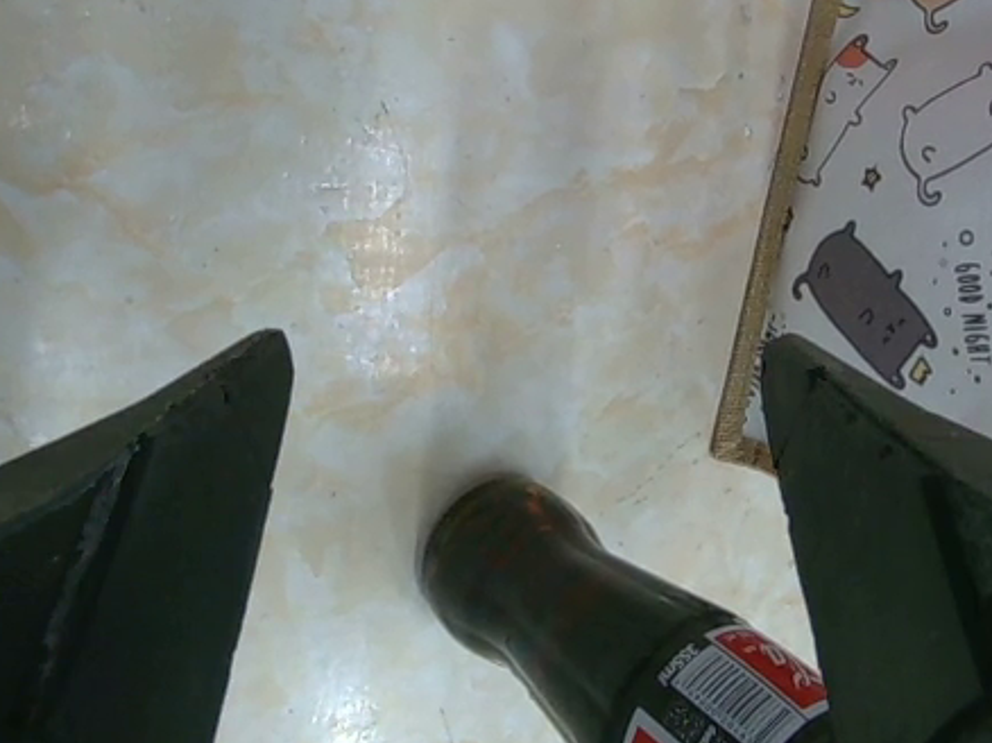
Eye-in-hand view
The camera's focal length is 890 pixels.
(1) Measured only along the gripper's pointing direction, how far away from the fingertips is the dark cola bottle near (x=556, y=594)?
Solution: 0.008m.
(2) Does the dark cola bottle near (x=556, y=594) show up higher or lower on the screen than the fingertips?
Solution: Lower.
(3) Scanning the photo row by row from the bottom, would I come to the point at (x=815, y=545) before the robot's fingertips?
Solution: Yes.
